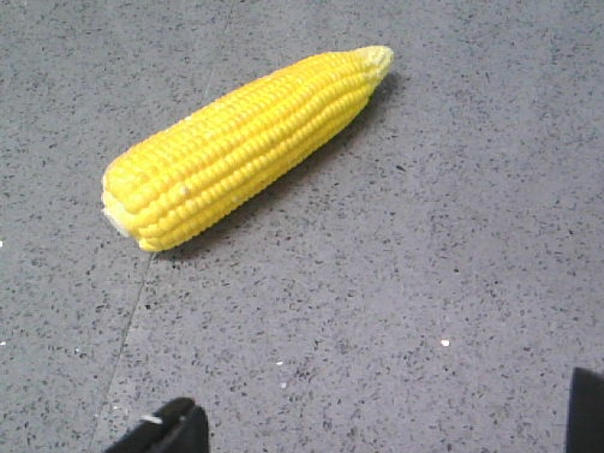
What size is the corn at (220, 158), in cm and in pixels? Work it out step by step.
Real span: about 17.8 cm
Endpoints: (110, 221), (389, 65)
Span in the image = sqrt((389 - 110)^2 + (221 - 65)^2) = 320 px
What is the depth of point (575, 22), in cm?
41.2
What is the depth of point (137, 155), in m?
0.274
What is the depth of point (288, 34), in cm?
39.9
